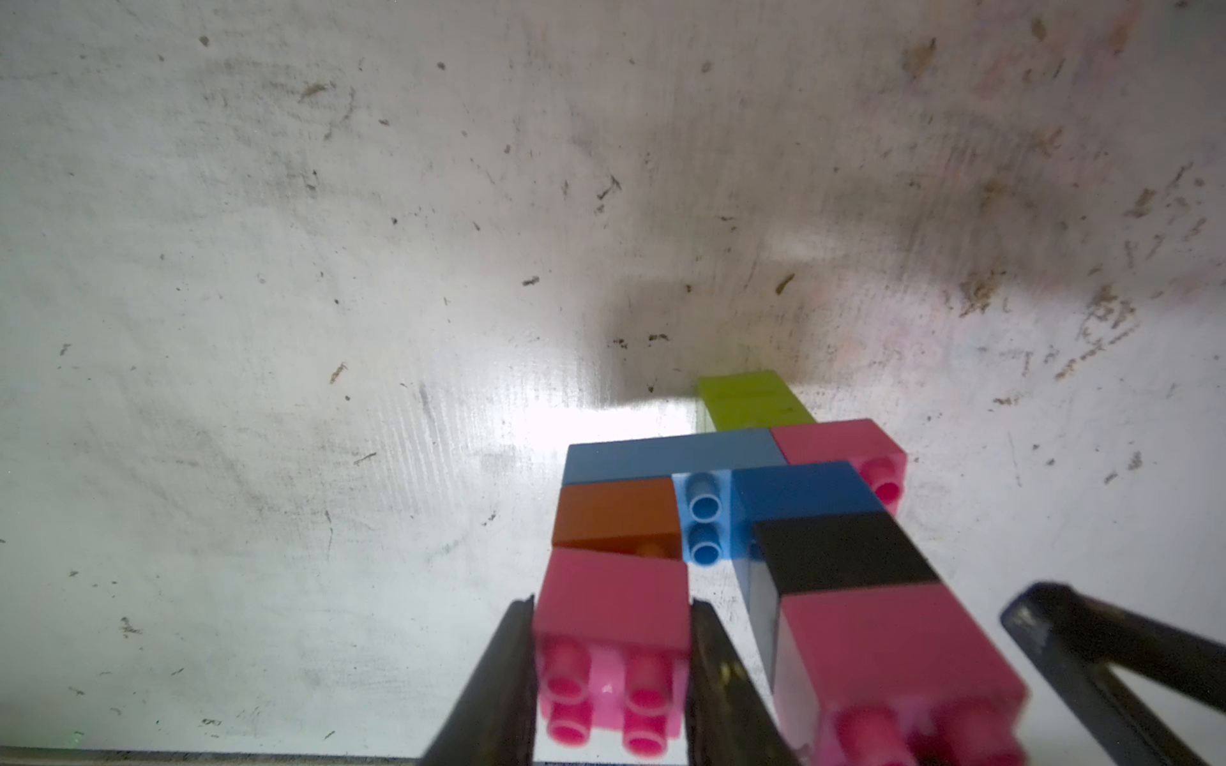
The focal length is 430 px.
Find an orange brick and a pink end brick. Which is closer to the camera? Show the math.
Orange brick: at (615, 517), depth ≈ 11.0 cm
Pink end brick: at (610, 623), depth ≈ 8.5 cm
Compare the depths: 8.5 < 11.0
Closer to the camera: pink end brick
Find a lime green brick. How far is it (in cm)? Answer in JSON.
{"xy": [751, 400], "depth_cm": 15.6}
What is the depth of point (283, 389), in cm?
17.1
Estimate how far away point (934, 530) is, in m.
0.200
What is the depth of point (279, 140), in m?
0.136
